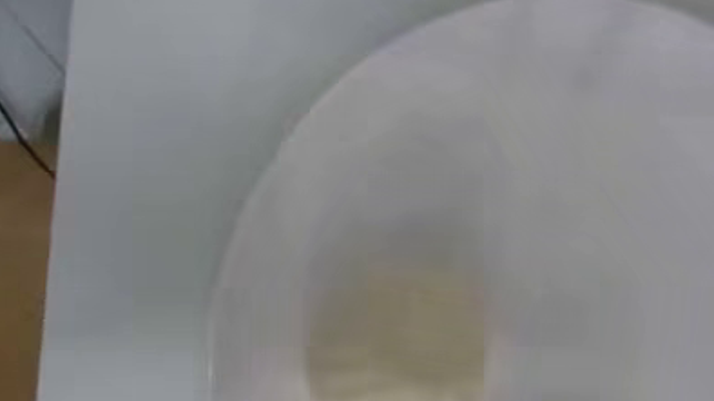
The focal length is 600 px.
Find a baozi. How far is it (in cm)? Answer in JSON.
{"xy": [395, 347], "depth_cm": 27.2}
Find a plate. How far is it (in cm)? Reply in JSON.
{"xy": [658, 211], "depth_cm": 27.9}
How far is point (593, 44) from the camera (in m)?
0.252
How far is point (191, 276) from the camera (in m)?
0.263
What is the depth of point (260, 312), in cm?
25.3
